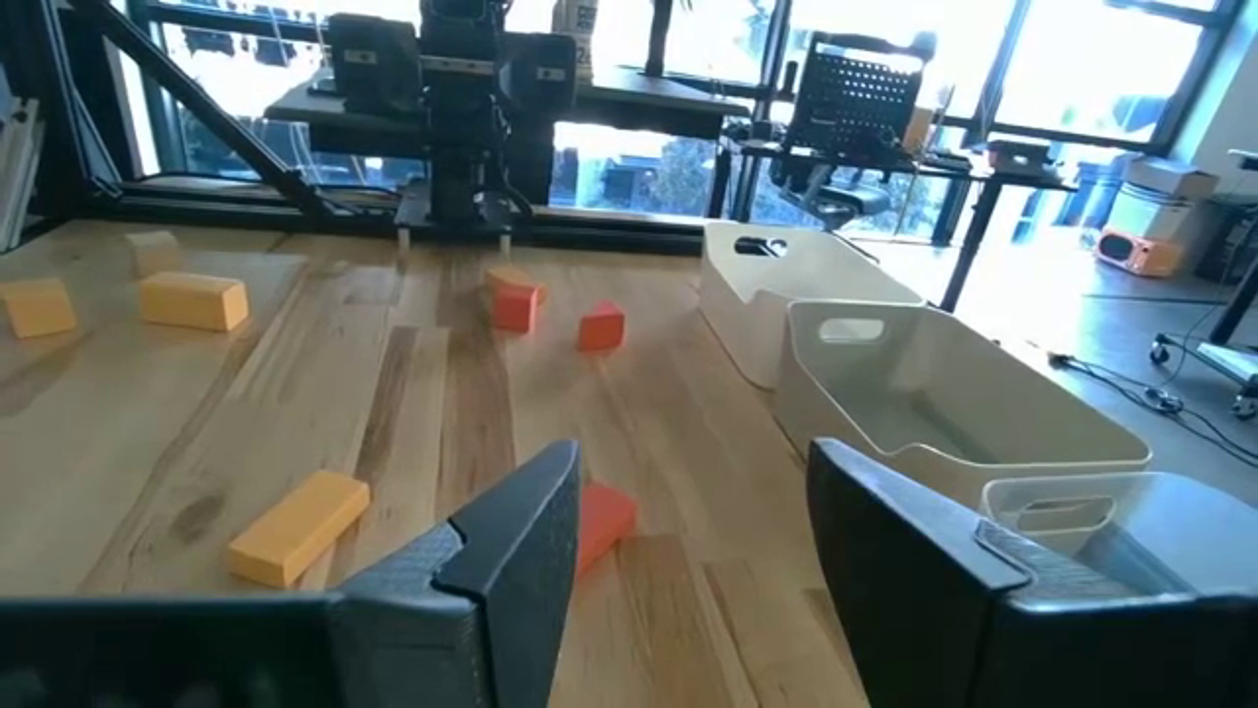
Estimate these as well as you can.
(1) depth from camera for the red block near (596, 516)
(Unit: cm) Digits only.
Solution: 32.5
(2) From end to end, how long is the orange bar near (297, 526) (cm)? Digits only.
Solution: 6.4
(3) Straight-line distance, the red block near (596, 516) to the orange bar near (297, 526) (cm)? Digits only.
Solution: 13.9
